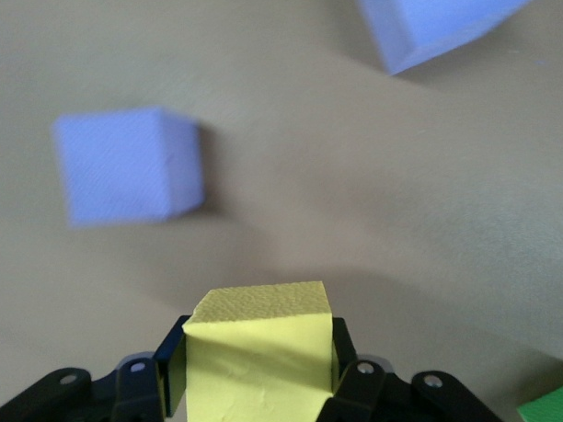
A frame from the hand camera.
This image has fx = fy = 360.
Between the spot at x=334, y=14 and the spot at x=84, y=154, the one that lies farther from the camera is the spot at x=334, y=14.
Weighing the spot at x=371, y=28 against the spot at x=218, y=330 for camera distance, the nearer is the spot at x=218, y=330.
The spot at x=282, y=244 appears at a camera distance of 25.6cm.
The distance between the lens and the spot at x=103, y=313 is 27.6cm.
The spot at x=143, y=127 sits 19.1cm from the camera.
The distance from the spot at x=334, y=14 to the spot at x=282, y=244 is 15.7cm.
